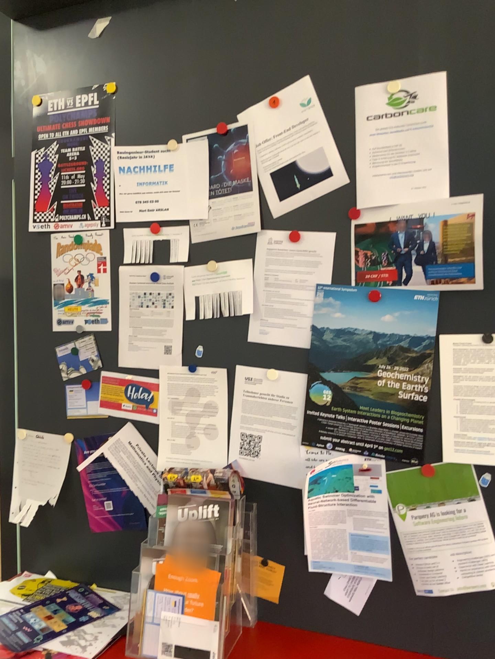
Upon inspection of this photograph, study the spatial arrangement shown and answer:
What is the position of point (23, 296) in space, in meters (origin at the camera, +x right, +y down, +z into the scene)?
(-0.91, -0.11, 2.24)

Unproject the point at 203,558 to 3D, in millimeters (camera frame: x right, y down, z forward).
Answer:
(-104, 576, 1338)

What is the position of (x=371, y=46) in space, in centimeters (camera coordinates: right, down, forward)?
(30, -67, 133)

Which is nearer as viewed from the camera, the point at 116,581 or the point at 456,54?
the point at 456,54

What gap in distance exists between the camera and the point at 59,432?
67.8 inches

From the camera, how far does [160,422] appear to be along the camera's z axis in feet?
5.12

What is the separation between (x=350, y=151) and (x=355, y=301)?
0.37 meters

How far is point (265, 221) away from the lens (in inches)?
56.3

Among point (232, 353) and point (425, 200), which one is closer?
point (425, 200)

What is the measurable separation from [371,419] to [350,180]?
591mm

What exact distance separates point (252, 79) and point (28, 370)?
147 centimetres

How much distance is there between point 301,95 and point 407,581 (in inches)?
48.2

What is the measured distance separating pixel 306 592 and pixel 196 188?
110 cm

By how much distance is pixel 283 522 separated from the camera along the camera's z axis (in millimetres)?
1431

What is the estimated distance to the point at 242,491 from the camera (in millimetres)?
1478

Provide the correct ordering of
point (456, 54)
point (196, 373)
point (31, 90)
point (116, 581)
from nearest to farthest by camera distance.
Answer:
point (456, 54) < point (196, 373) < point (116, 581) < point (31, 90)

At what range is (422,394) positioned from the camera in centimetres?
130

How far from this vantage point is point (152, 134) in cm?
156

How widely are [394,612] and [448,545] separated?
0.22m

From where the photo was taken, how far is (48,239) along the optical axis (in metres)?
1.69

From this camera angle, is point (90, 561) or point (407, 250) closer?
point (407, 250)

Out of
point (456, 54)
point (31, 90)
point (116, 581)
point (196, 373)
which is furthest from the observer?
point (31, 90)

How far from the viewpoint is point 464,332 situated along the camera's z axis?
1.26 meters
